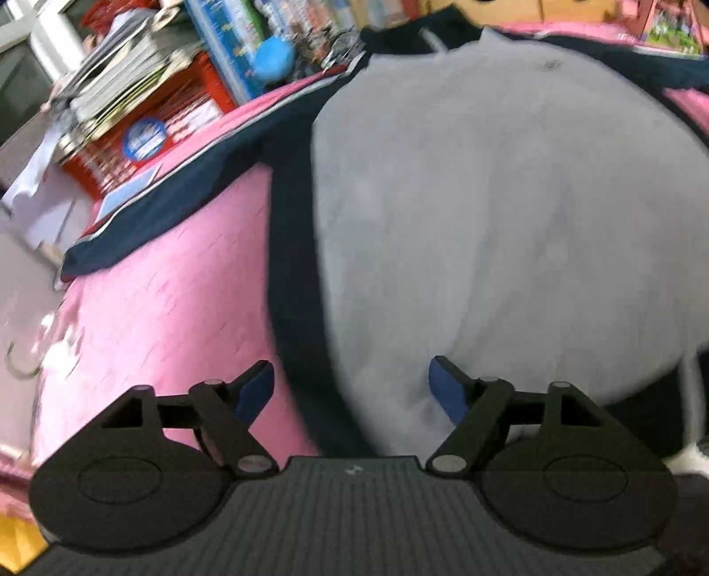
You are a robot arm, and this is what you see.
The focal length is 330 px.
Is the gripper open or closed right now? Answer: Open
What's the 3D distance the point at (x=206, y=411) to the books seen at (x=221, y=53)? Answer: roughly 52.4 centimetres
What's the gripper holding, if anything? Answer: Nothing
Estimate how far from the lens the books seen at (x=221, y=53) is. Answer: About 37.3 centimetres.
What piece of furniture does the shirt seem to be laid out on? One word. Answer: Bed
Work out how far the point at (x=121, y=134) is from the camera's viewpoint. Answer: Its depth is about 41.3 centimetres.
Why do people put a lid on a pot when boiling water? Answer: It traps heat so the water boils faster.
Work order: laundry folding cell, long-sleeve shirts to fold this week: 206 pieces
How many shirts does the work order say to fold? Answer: 206 pieces
